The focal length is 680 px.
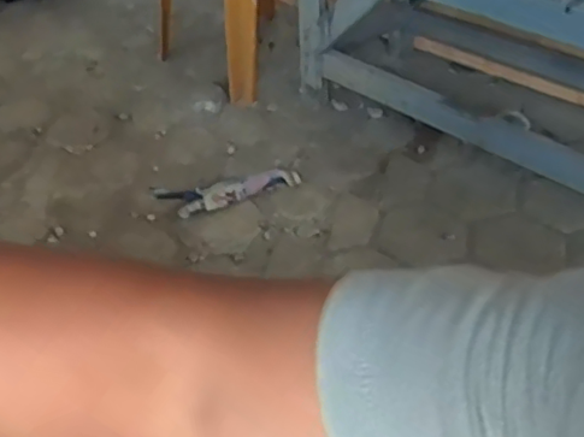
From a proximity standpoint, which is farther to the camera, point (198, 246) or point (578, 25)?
point (198, 246)

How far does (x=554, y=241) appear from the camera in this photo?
1.39 m

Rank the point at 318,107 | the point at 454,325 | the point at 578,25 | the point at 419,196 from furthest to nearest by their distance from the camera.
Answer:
the point at 318,107
the point at 419,196
the point at 578,25
the point at 454,325

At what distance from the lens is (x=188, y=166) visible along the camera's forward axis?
1.75 m

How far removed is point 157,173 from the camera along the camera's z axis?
1714 millimetres

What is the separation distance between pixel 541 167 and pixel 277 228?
1.872ft

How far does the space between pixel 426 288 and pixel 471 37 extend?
166.9 cm

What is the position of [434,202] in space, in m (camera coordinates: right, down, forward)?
(0.316, -0.036, 1.544)

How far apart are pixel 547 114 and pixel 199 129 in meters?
0.93

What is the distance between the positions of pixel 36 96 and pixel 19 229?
0.50 meters

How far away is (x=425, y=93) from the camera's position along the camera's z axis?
5.160ft

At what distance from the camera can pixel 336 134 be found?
1.76 m

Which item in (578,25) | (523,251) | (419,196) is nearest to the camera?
(578,25)

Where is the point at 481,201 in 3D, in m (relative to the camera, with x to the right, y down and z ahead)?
(0.414, -0.038, 1.525)

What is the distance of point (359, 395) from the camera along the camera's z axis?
0.28 m

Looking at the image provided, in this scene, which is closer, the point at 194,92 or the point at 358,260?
the point at 358,260

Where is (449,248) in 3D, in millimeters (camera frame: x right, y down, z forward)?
(326, 61, 1441)

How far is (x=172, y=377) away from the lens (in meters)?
0.32

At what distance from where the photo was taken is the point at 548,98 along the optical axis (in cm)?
181.1

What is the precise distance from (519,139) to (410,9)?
25.45 inches

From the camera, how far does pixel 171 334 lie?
1.051 ft

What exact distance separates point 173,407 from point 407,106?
4.632 feet

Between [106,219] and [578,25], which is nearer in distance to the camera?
[578,25]
